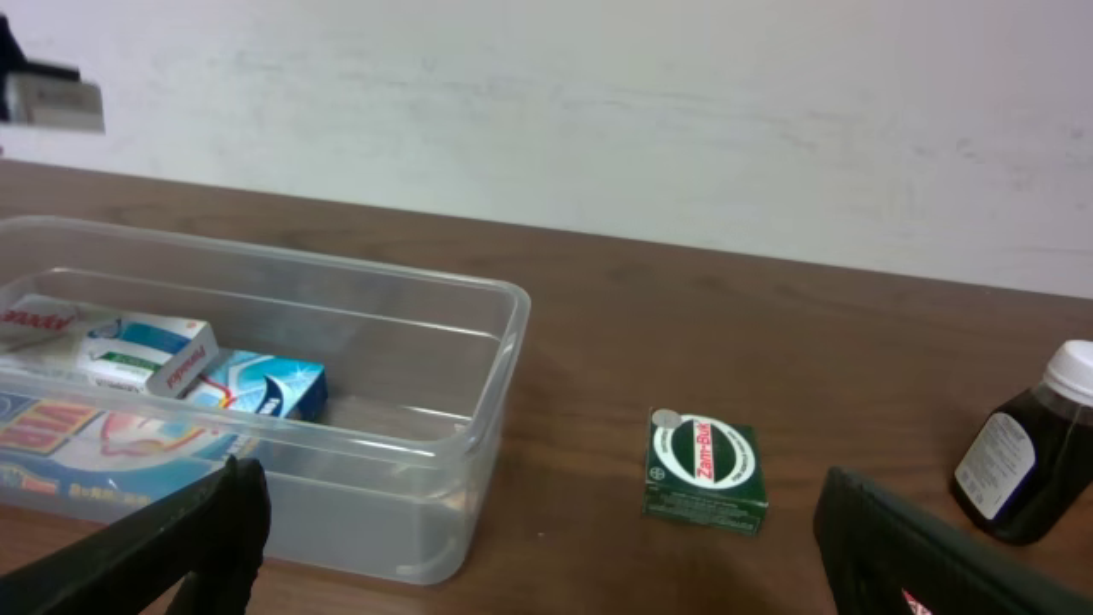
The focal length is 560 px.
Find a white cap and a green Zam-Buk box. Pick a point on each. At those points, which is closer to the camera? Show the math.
White cap: at (1068, 376), depth: about 26.6 cm
Green Zam-Buk box: at (704, 470), depth: about 29.5 cm
Depths: 26.6 < 29.5
Closer to the camera: white cap
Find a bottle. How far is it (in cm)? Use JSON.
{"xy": [1022, 475], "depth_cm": 28.3}
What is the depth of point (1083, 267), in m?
0.55
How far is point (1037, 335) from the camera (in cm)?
50.3
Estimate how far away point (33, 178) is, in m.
0.63
